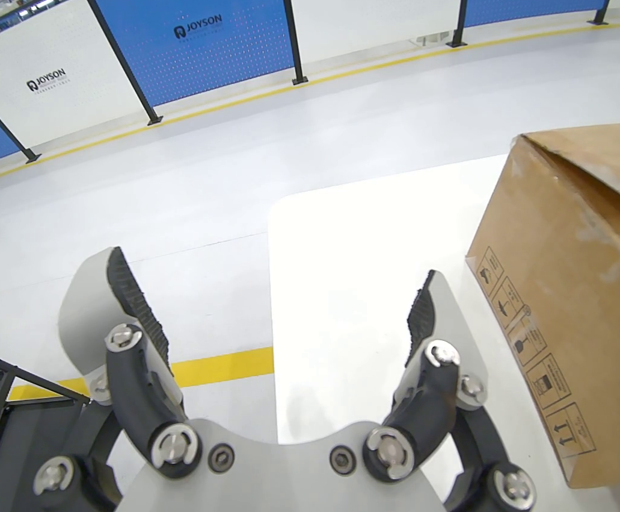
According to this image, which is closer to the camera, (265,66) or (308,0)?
(308,0)

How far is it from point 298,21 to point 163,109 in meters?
1.459

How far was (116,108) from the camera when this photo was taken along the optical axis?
8.095 feet

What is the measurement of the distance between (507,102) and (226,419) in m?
2.356

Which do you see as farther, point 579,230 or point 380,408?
point 380,408

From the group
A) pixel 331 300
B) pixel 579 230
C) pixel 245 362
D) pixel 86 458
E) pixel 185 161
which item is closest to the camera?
pixel 86 458

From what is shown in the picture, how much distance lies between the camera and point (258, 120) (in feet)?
7.302

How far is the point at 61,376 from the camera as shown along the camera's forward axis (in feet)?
3.409

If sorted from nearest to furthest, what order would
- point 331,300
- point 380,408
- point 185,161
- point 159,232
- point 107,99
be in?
point 380,408, point 331,300, point 159,232, point 185,161, point 107,99

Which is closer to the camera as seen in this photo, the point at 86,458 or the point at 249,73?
the point at 86,458

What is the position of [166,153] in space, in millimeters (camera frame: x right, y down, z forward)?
(-1110, -801, 2126)

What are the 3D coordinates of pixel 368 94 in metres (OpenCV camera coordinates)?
(0.443, -1.222, 2.223)

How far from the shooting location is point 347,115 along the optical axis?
6.753 ft

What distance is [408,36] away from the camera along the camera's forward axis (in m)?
2.475

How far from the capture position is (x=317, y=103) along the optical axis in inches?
89.07

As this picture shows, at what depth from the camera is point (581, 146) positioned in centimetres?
22.2

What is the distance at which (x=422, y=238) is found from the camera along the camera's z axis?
1.318ft

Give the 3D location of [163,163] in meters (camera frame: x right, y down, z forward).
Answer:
(-1.086, -0.691, 2.037)

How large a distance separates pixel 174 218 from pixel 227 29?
169.6cm

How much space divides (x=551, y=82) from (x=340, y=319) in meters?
2.617

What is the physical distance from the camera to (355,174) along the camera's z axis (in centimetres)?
161.9

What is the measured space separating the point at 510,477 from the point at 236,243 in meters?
1.399

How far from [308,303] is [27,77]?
3.433 meters
